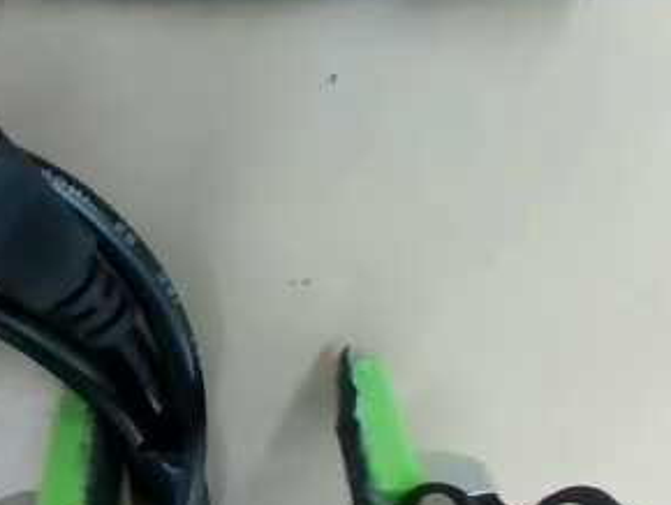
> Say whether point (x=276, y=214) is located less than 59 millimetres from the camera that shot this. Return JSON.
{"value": false}
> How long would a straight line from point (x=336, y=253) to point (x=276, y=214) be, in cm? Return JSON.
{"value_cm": 1.4}
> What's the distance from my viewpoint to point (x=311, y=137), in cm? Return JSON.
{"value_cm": 14.0}
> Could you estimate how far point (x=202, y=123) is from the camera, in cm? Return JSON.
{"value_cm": 13.5}
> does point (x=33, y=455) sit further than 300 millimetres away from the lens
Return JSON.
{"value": false}
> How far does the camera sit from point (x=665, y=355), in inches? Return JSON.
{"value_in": 7.1}
